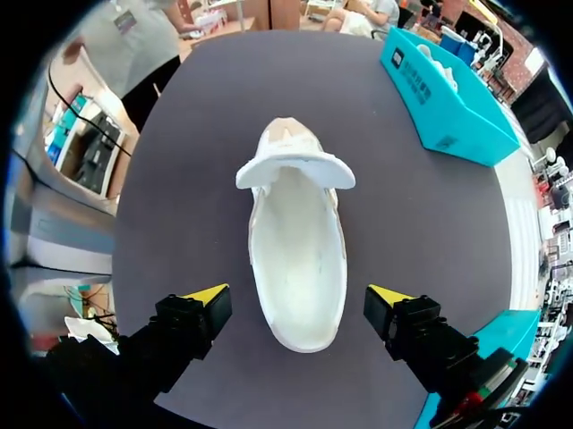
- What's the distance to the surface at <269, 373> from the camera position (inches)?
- The camera is separated from the surface at <269, 373> by 8.2 inches.
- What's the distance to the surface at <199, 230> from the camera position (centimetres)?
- The camera sees the surface at <199, 230> at a depth of 25.6 centimetres.
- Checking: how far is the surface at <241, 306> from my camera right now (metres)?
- The camera is separated from the surface at <241, 306> by 0.233 metres.
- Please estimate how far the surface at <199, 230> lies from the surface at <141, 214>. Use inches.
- Straight-line distance, the surface at <199, 230> to the surface at <141, 214>: 5.6 inches.
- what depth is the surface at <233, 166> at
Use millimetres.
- The range from the camera to the surface at <233, 166> is 281 millimetres.
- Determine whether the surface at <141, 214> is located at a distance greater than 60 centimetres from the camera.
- nope
